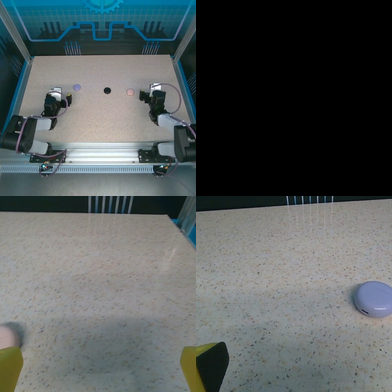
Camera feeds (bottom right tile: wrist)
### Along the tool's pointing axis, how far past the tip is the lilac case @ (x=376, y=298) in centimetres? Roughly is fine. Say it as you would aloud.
Eleven centimetres.

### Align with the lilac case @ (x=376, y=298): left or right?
Right.

